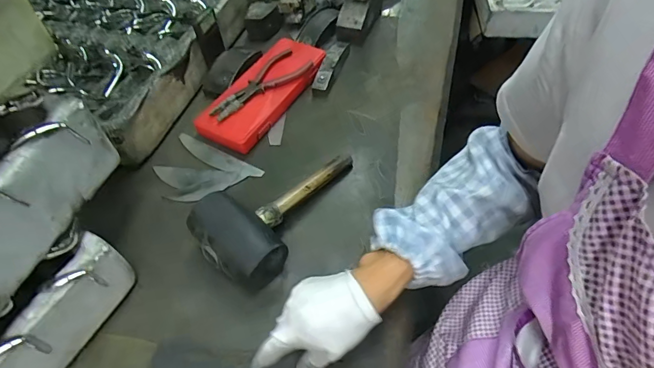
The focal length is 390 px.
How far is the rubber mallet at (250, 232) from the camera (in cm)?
49.7
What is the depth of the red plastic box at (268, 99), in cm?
66.0
